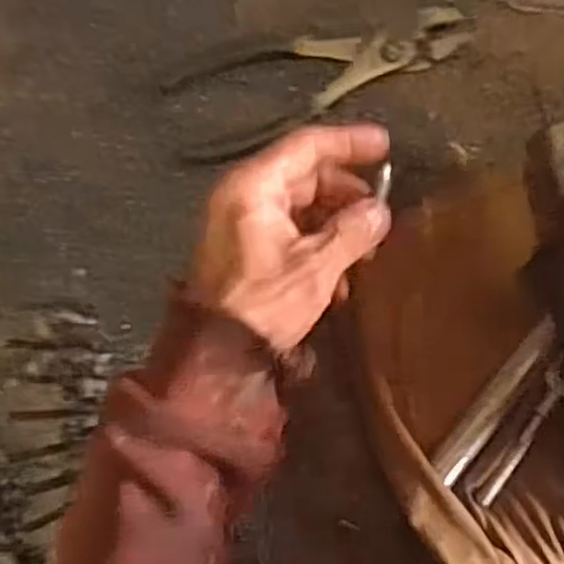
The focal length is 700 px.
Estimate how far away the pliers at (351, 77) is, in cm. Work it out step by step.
Edges: (181, 155), (472, 26)
Physical span across the line of sight ≈ 21.1 cm
Apparent span = sqrt((472 - 181)^2 + (155 - 26)^2) = 318 px
Distance from the camera = focal length * physical span / apparent span = 700 * 21.1 / 318 = 46.4 cm
